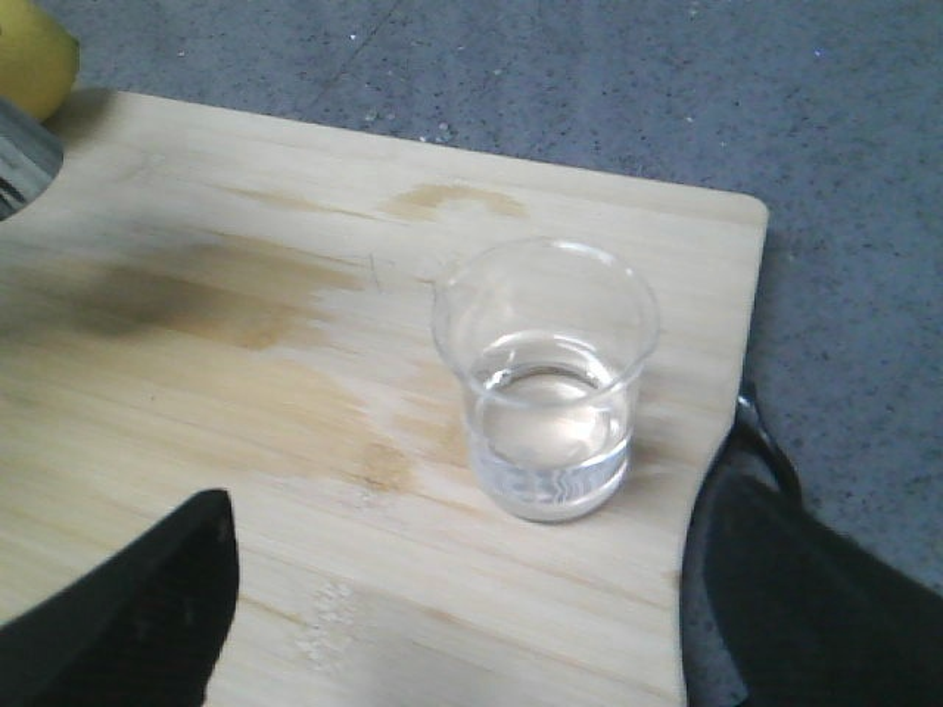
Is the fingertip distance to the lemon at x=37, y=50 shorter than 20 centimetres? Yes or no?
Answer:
no
